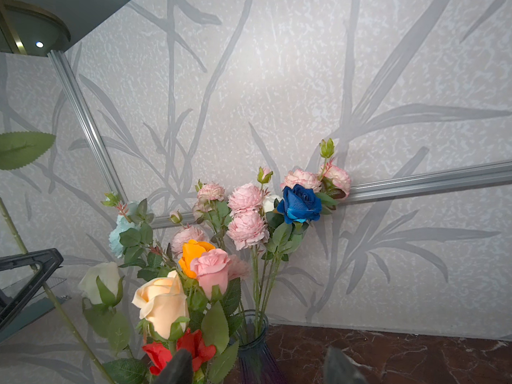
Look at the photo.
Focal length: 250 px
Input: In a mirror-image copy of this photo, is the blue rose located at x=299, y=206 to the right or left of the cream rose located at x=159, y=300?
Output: left
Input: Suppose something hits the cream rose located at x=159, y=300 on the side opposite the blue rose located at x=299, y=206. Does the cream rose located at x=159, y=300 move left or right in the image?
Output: right
